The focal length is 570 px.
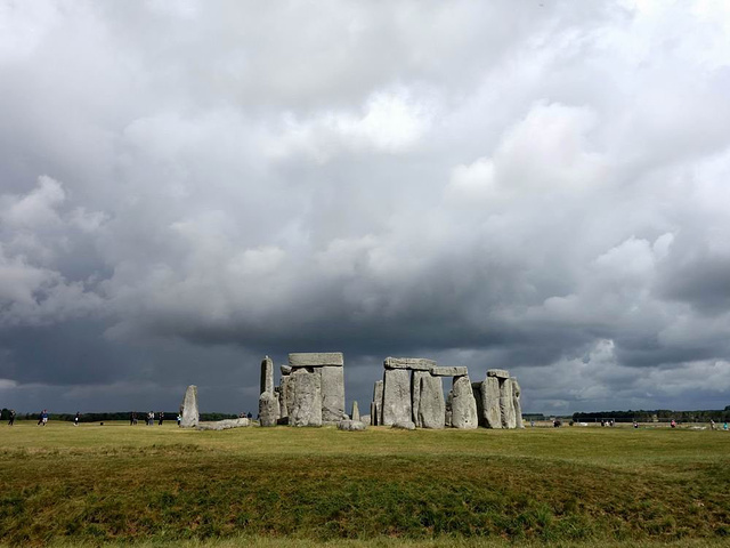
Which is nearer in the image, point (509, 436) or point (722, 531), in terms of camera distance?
point (722, 531)

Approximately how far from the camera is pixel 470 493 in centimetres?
1408

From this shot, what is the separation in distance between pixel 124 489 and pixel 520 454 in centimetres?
1364

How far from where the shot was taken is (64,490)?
44.9 feet

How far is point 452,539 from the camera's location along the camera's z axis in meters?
12.1

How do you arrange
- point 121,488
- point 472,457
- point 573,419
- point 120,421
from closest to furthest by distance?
point 121,488, point 472,457, point 120,421, point 573,419

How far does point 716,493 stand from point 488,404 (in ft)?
76.5

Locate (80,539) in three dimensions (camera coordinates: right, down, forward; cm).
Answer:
(-592, 551, 1187)

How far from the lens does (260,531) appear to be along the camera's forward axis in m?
12.3

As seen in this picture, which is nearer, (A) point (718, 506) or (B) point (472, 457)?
(A) point (718, 506)

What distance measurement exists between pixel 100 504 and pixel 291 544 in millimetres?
4768

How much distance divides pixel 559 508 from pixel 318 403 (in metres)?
19.0

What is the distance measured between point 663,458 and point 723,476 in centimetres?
438

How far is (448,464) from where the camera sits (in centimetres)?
1734

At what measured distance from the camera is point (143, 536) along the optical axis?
39.6 feet

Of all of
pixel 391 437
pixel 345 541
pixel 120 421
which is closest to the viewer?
pixel 345 541

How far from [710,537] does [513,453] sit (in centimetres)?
940

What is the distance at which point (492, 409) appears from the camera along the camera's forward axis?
124ft

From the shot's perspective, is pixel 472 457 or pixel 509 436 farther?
pixel 509 436

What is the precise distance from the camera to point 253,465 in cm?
1666

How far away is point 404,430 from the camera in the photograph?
95.5ft

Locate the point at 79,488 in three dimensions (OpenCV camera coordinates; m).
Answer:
(-6.92, 5.18, 13.82)

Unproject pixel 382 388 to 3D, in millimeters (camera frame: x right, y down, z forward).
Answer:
(1083, 7021, 34969)
